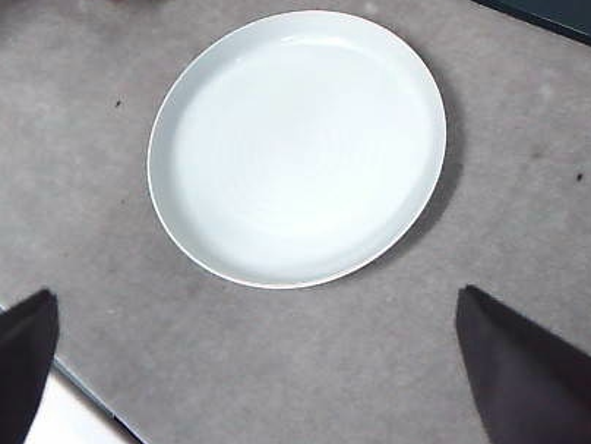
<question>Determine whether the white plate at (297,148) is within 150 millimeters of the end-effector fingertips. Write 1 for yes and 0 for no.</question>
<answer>0</answer>
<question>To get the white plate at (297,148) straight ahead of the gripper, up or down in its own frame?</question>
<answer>down</answer>
